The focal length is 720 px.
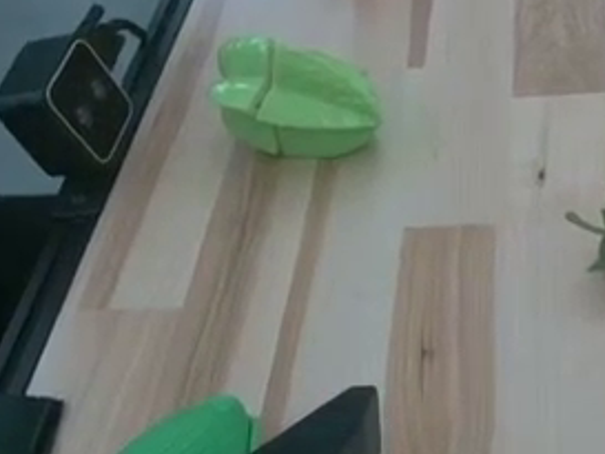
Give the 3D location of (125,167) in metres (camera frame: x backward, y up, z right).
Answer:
(-0.367, 0.027, -0.080)

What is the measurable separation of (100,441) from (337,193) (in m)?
0.13

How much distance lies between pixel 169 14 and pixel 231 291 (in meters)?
0.21

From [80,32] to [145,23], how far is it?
0.09 meters

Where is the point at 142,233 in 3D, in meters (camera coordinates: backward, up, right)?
(-0.335, -0.004, -0.067)

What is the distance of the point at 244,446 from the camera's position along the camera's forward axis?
229 mm

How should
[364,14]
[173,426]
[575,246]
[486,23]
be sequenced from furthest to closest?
1. [364,14]
2. [486,23]
3. [575,246]
4. [173,426]

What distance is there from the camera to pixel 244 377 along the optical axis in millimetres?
272

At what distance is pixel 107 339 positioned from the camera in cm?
30.4

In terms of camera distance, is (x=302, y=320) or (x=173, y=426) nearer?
(x=173, y=426)

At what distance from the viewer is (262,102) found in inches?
12.46

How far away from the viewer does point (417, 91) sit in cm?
34.5

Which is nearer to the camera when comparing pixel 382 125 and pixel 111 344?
pixel 111 344

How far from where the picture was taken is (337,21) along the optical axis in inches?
15.67

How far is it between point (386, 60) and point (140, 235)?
0.471 feet

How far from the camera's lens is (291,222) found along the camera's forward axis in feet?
1.03

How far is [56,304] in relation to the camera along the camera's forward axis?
324 millimetres

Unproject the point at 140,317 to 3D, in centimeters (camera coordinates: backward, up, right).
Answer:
(-30.5, -3.7, -6.3)

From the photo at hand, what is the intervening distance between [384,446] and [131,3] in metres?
0.33

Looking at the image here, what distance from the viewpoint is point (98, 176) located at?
0.35 meters

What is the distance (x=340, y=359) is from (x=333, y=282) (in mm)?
35

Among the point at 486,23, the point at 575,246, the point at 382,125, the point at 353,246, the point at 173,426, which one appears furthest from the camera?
the point at 486,23
